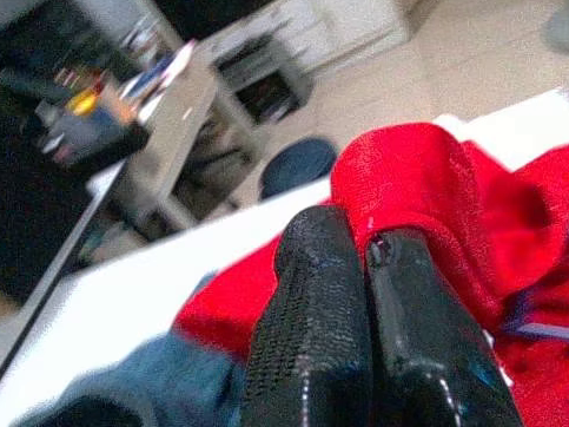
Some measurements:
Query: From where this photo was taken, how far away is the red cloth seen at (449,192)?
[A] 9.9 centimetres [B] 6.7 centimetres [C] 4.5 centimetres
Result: A
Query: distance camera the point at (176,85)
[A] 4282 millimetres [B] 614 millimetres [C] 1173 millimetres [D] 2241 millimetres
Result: C
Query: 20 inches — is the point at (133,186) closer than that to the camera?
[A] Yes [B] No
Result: B
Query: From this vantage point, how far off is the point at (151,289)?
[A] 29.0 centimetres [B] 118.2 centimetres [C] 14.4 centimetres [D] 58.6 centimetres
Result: D
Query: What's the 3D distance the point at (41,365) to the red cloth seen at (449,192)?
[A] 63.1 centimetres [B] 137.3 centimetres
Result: A
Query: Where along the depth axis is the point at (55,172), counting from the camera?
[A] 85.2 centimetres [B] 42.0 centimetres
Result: A
